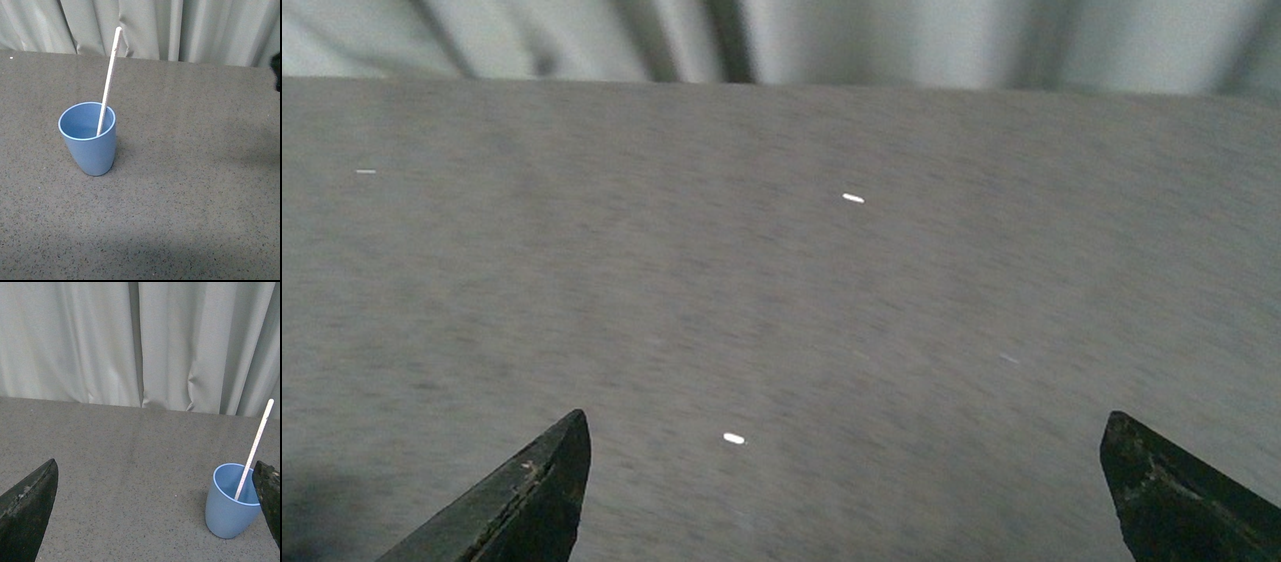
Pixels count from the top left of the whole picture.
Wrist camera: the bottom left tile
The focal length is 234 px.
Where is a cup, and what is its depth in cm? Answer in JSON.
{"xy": [230, 504], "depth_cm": 30.9}
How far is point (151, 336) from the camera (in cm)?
57.8
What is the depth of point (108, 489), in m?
0.437
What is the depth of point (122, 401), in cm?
69.9
